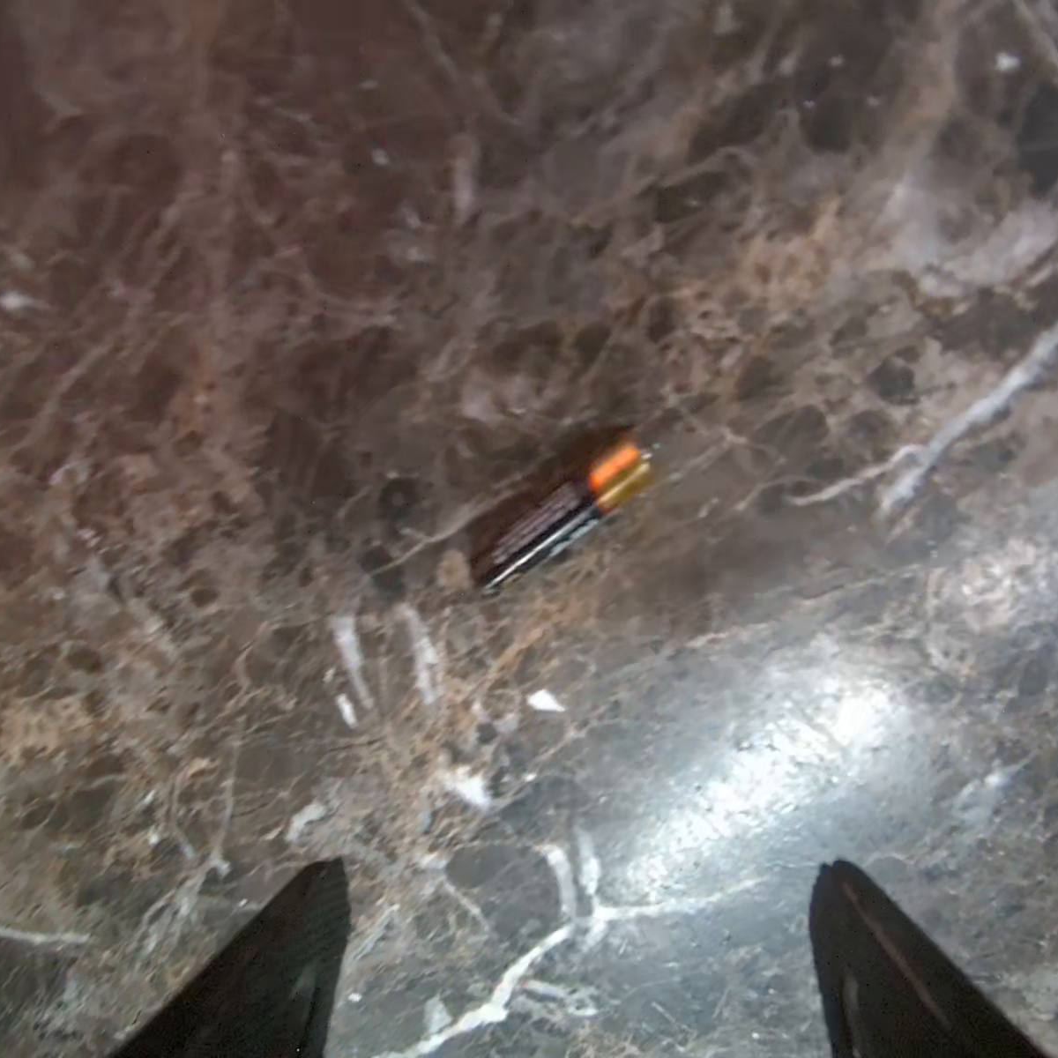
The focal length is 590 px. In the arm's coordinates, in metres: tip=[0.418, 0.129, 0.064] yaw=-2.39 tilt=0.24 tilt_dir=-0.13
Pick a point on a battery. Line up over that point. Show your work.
Battery: pixel (593, 494)
Spot straight below the gripper: (603, 715)
Error right in the image ≈ -0.001 m
Error up in the image ≈ 0.052 m
Image right, in the arm's axes = (cos(yaw), sin(yaw)) = (cos(-2.39), sin(-2.39)) = (-0.731, -0.683)
Image up, in the arm's axes = (-sin(yaw), cos(yaw)) = (0.683, -0.731)
Move = error right × image right + error up × image up = -0.001 × (-0.731, -0.683) + 0.052 × (0.683, -0.731) = (0.036, -0.037) m
New position = tip + move = (0.418, 0.129) + (0.036, -0.037) = (0.454, 0.092) m
Length of the move = √(0.036² + (-0.037)²) = 0.052 m
Already lined up (within 0.02 m)? 0.052 ≥ 0.02, so no
